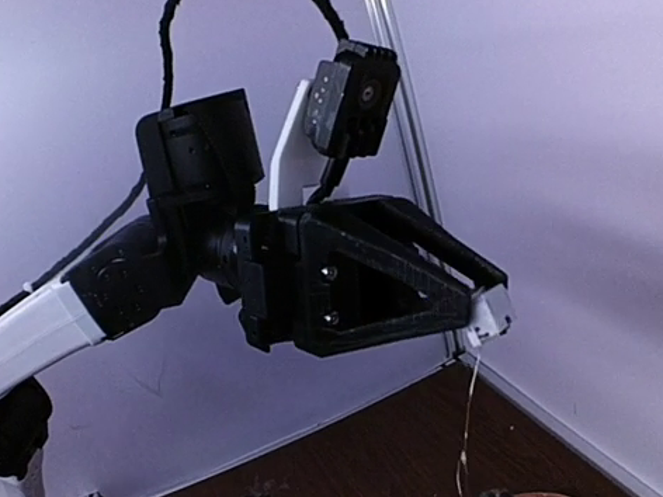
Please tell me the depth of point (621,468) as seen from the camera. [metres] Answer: 0.500 metres
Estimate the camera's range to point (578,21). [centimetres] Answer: 37.1 centimetres
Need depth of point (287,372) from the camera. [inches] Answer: 30.8 inches
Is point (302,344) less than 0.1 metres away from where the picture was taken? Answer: No
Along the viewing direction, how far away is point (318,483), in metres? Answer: 0.640 metres
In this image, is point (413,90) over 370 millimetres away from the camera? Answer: Yes
